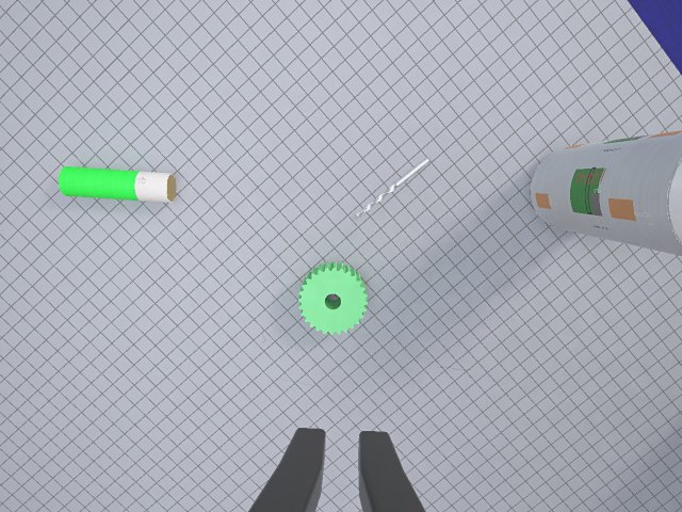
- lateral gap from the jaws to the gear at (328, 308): 0.012 m to the left
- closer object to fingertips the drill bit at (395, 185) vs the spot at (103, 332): the drill bit at (395, 185)
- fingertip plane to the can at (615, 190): 0.096 m
